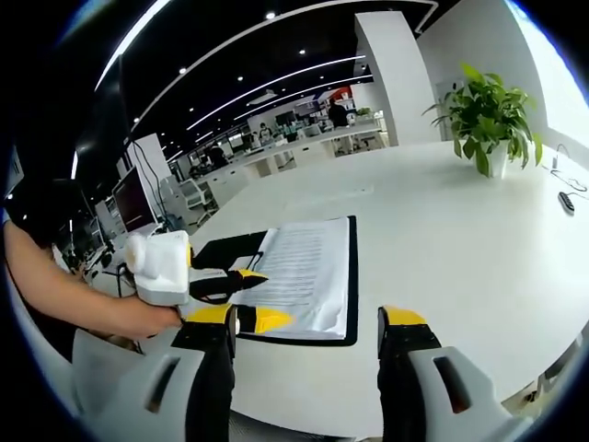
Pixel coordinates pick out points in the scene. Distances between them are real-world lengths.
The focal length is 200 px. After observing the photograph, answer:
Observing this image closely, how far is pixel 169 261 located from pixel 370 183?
0.603 m

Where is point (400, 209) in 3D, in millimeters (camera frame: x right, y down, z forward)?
(236, -38, 423)

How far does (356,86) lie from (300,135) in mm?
3901

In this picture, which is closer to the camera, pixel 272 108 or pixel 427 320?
pixel 427 320

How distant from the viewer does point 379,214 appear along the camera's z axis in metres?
0.436

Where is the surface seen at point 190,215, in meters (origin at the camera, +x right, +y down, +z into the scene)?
(-2.044, -0.172, 3.156)

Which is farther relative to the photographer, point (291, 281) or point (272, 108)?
point (272, 108)

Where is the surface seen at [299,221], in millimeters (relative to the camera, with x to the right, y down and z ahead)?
(-7, -10, 533)

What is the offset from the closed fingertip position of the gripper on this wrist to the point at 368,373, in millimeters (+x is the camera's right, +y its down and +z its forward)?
(70, 104, 36)

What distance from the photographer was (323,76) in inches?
194.43

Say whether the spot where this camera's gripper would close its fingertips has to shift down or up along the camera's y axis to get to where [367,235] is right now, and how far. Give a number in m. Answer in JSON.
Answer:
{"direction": "up", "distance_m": 0.041}

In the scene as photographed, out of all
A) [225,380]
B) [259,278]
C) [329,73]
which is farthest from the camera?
[329,73]

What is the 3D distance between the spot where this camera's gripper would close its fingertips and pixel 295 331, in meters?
0.133

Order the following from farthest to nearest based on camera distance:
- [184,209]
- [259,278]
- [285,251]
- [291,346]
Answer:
[184,209] → [285,251] → [259,278] → [291,346]

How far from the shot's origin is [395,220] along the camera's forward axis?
1.290 feet

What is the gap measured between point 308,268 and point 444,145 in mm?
1013

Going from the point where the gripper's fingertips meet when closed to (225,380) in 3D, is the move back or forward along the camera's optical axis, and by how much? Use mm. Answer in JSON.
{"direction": "back", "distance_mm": 43}

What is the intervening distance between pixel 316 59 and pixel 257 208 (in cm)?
500.3

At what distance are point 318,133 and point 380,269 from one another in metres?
3.677

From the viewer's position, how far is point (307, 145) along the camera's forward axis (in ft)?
7.660

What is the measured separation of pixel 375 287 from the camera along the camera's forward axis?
0.267 m

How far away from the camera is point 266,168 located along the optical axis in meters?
3.327

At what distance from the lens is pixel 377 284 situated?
271 millimetres

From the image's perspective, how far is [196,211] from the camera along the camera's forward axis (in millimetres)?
3085

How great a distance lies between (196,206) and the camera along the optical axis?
301.9 centimetres

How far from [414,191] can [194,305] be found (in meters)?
0.557

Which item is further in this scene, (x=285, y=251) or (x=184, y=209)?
(x=184, y=209)
